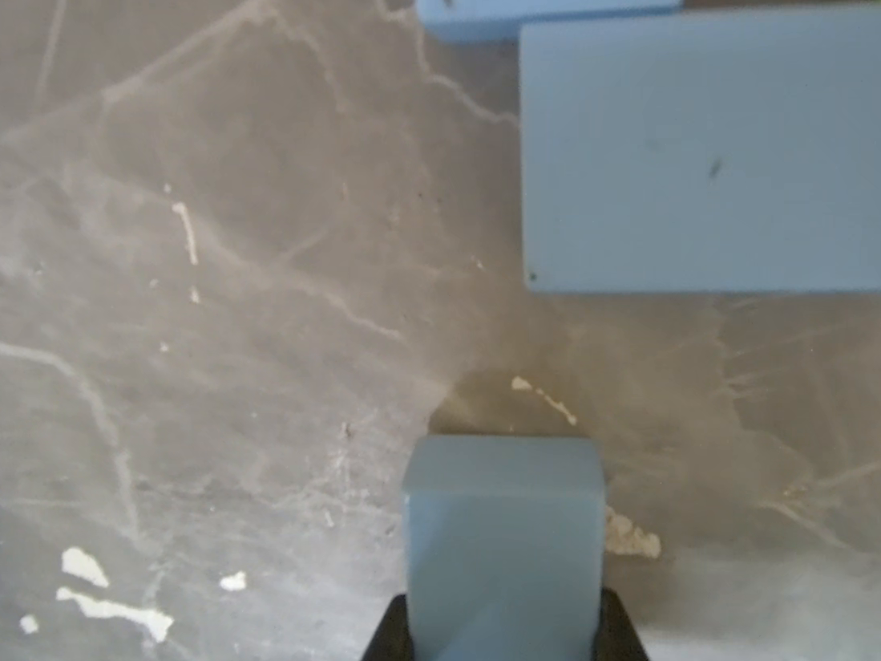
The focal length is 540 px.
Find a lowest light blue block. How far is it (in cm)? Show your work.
Pixel: (505, 500)
Endpoints: (409, 614), (598, 614)
Span in the image = 598 − 409 = 189 px
Real span ≈ 2.7 cm
Depth = focal length × real span / span in the image = 540 × 2.7 / 189 = 7.7 cm
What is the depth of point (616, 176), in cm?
6.3
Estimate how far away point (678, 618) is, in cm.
9.5
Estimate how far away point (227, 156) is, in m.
0.08
